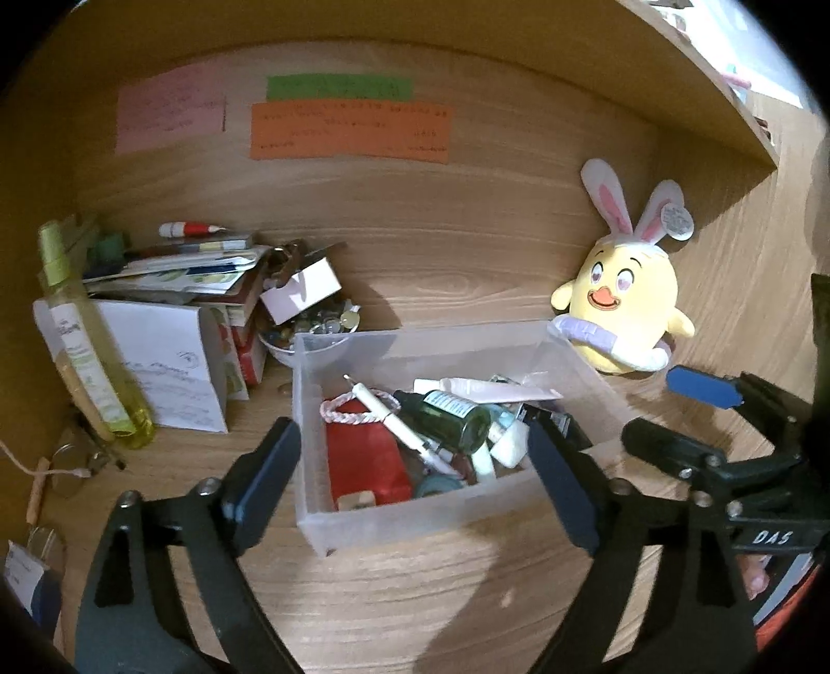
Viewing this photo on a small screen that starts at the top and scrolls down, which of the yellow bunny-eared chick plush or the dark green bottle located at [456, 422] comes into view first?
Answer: the yellow bunny-eared chick plush
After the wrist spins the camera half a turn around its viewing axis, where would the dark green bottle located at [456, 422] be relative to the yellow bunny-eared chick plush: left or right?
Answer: right
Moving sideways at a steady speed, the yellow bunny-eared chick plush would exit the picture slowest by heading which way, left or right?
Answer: left
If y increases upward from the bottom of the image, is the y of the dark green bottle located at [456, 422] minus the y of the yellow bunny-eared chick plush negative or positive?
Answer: negative
